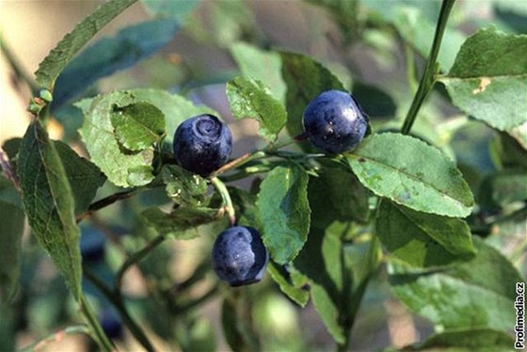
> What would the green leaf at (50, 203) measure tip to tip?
2.2 cm
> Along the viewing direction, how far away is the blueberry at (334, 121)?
18.4 cm
